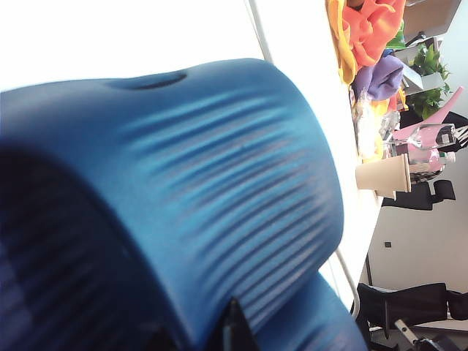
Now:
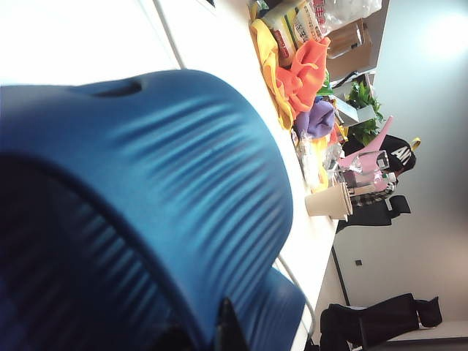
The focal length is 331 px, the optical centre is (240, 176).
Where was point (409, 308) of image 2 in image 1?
[440, 297]
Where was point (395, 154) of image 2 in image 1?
[455, 133]
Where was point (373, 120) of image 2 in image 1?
[438, 90]
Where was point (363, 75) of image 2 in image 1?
[432, 39]
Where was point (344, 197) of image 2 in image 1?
[405, 170]
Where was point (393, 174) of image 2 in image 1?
[452, 153]
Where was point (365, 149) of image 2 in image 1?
[427, 122]
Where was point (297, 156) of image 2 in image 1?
[353, 118]
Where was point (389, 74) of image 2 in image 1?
[455, 46]
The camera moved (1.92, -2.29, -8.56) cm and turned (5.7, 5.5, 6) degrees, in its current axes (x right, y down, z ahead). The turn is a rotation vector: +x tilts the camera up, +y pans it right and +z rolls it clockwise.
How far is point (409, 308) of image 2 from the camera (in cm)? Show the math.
Match in image 1: (440, 297)
Lens distortion: small
With the camera's turn undone = (440, 297) rotated by (-5.7, -5.5, -6) degrees = (418, 308)
Disparity in x = 418 - 409 = 9 px, too small to triangulate
Depth: about 239.2 cm
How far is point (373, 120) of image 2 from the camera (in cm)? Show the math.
Match in image 1: (438, 90)
Lens distortion: small
With the camera's turn undone = (438, 90) rotated by (-5.7, -5.5, -6) degrees = (386, 111)
Disparity in x = 386 - 373 = 13 px
Pixels from centre = 386 - 240 = 146 px
Depth = (focal length * move right - pixels from centre * move ahead) / disparity = (331 * 1.92 - 146 * (-8.56)) / 13 = (635.52 - (-1249.76)) / 13 = 1885.28 / 13 = 145.0 cm
